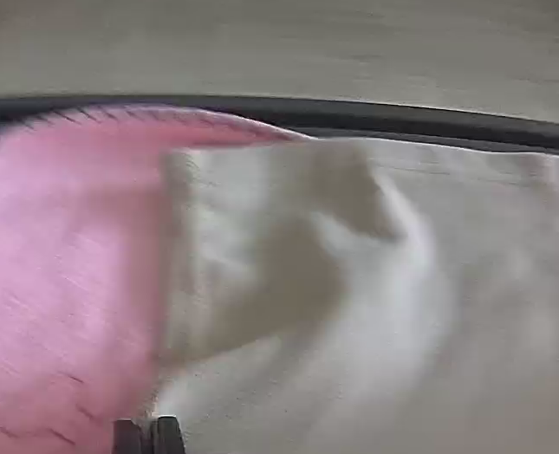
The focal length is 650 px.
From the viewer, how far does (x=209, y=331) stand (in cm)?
20.0

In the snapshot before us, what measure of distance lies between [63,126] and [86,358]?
4.93 inches

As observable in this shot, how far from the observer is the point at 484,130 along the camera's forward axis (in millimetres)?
310

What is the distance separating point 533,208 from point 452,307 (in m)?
0.076

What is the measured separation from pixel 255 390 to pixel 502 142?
0.643ft

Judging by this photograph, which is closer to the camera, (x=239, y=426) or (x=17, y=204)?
(x=239, y=426)

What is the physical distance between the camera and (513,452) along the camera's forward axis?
0.177m

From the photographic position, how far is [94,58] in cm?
110.4

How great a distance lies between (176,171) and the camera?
256 millimetres

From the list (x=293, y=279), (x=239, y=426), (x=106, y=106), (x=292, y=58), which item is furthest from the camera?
(x=292, y=58)

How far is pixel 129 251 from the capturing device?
0.223 meters

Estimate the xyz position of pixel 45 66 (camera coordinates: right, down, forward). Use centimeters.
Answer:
(-41.2, -29.7, 108.2)

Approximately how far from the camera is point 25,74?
1053 millimetres

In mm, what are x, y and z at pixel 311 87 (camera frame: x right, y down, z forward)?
(59, -235, 1076)

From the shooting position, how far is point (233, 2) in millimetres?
1321

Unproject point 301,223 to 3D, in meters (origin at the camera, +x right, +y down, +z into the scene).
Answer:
(0.008, -0.001, 0.241)

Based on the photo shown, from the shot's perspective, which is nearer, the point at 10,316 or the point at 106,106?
the point at 10,316

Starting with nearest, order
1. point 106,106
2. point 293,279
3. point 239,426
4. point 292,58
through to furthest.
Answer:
point 239,426 < point 293,279 < point 106,106 < point 292,58

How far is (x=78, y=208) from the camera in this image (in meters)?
0.237

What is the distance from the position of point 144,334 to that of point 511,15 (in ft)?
4.899

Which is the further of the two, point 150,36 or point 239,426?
point 150,36

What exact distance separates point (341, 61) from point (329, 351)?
1.015m

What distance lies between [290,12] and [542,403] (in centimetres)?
121.2
